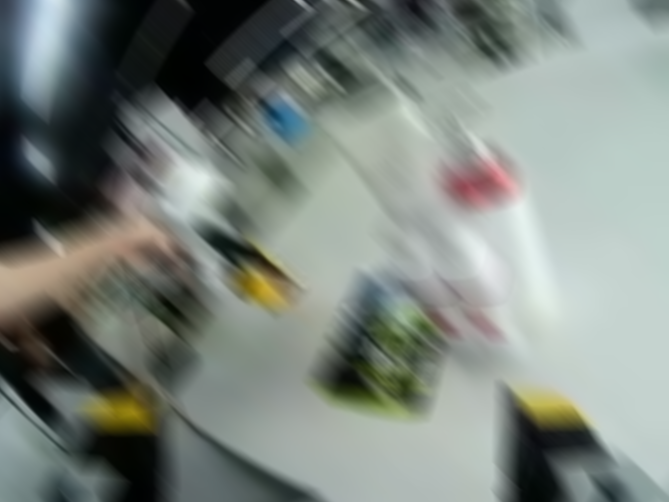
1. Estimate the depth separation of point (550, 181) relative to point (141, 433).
23.3 centimeters.
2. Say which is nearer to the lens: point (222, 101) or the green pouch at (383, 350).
The green pouch at (383, 350).
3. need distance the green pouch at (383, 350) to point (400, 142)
18.4 centimeters.
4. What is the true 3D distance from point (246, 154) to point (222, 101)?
176.1 centimeters.
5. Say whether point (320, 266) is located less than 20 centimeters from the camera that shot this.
No.
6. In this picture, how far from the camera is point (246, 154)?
353.1 centimeters.
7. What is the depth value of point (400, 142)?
17.3 centimeters.
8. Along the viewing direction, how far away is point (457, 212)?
16.3 centimeters.
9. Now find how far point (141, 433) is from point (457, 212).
17.1 centimeters.
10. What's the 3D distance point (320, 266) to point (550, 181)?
34.5 centimeters.
